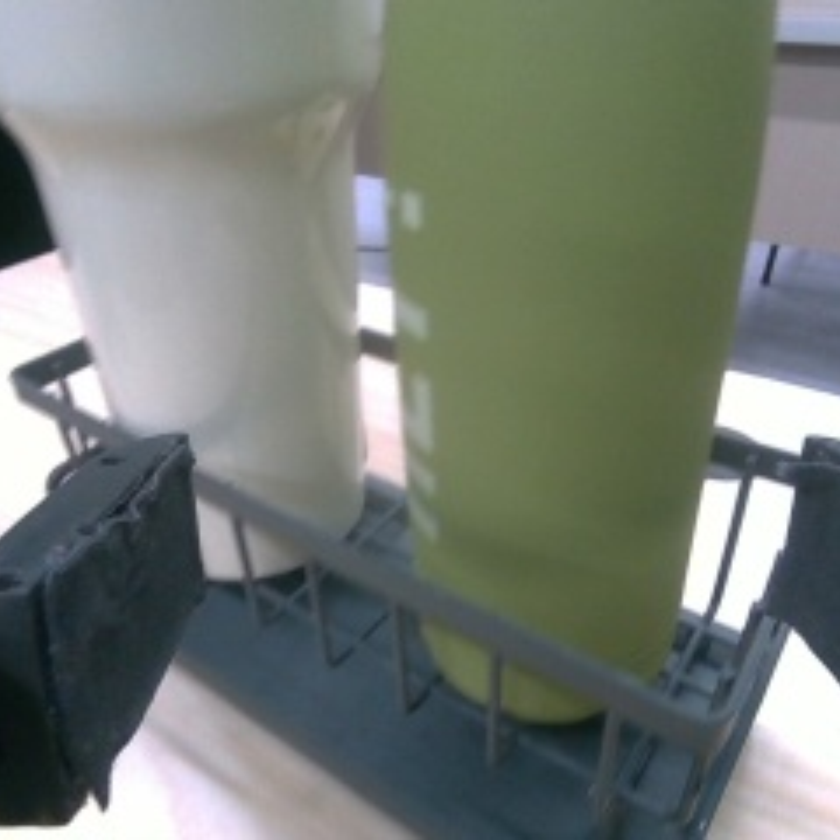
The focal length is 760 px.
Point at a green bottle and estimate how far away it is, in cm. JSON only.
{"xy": [575, 110], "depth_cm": 11.3}
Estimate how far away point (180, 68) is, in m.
0.154
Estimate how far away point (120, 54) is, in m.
0.150
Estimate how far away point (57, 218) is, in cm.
18.8
